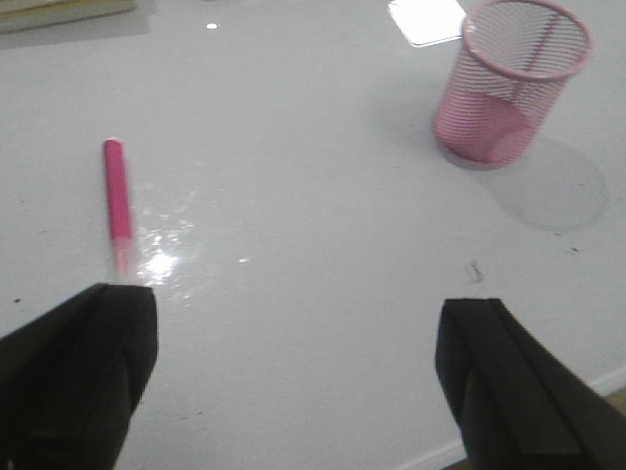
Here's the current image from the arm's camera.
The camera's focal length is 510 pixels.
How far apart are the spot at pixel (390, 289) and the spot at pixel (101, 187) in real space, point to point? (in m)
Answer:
0.235 m
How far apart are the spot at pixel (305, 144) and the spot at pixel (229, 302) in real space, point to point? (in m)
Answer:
0.151 m
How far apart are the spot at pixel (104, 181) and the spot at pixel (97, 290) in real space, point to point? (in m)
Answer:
0.329 m
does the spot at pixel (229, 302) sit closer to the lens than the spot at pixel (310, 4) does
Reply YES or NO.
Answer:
YES
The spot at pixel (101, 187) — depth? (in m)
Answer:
0.401 m
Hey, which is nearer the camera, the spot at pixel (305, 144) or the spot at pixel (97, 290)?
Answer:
the spot at pixel (97, 290)
